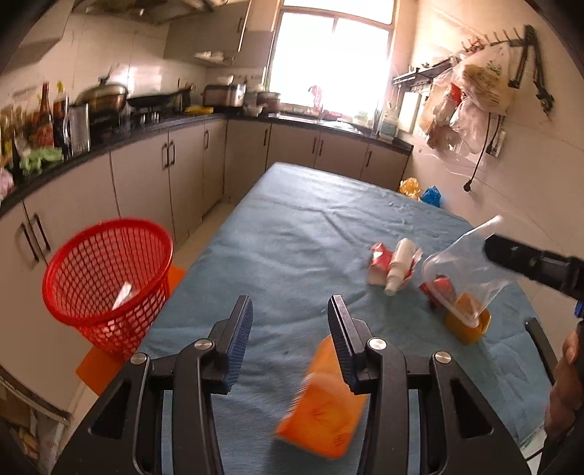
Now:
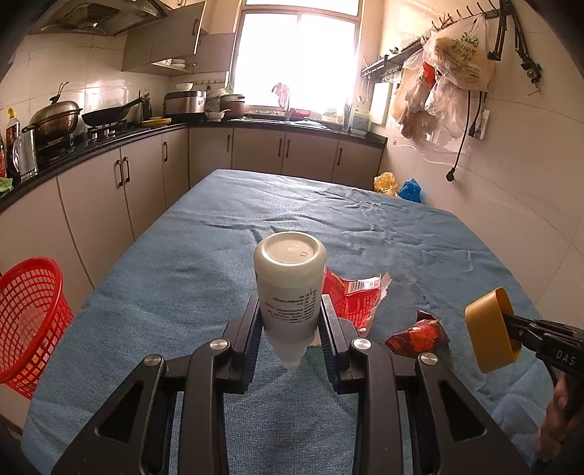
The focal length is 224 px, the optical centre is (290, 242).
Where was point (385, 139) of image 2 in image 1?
[411, 146]
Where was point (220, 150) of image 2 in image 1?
[257, 143]
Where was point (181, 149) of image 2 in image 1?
[220, 139]
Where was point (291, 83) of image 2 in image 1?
[325, 85]
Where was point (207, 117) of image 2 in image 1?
[245, 111]
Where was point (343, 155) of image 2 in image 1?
[371, 158]
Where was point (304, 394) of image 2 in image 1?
[376, 309]
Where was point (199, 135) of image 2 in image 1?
[237, 127]
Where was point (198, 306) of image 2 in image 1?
[301, 257]
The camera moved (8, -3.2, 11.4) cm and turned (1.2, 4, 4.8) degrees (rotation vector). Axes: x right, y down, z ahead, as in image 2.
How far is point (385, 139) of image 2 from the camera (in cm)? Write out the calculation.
Same point in image 1: (411, 146)
Lens distortion: too large to triangulate
Estimated depth ≈ 137.2 cm
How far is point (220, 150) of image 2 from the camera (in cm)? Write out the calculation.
Same point in image 1: (257, 143)
Lens distortion: too large to triangulate
Estimated depth ≈ 147.4 cm
